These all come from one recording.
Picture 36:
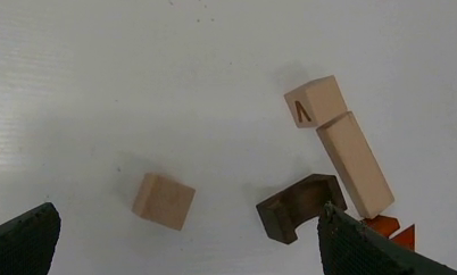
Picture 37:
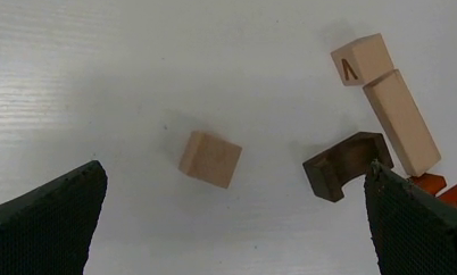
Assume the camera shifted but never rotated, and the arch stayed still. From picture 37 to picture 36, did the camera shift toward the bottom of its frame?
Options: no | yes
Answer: no
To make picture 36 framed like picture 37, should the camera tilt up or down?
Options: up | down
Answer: down
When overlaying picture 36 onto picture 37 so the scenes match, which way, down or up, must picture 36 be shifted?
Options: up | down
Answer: up
